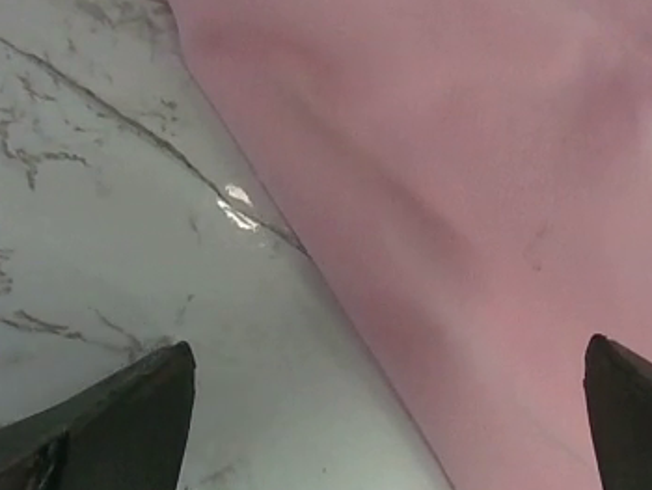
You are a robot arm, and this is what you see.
What's the horizontal offset of the pink cloth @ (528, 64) from the tool tip in this view in millimeters?
Answer:
38 right
How far forward, along the gripper's axis, is the pink cloth from the tips of the jaws in millimeters? Digits only.
Answer:
86
